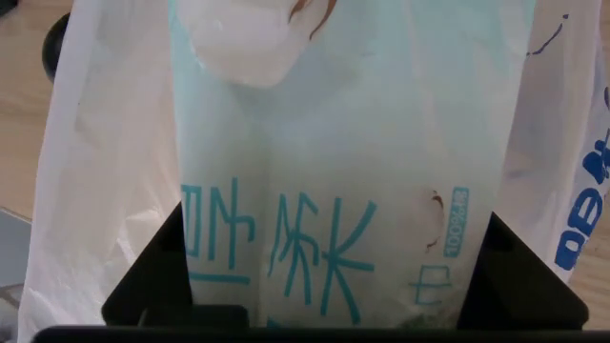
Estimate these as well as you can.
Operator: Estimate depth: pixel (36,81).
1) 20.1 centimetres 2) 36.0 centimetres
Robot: 2)
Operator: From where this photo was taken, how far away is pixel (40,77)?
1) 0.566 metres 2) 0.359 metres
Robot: 2)
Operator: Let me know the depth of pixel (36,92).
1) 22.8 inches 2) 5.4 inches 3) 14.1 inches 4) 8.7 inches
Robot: 3)
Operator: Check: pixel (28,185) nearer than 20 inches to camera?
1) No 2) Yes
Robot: 2)
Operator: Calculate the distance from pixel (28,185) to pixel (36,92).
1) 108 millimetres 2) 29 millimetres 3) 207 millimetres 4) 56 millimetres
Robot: 1)
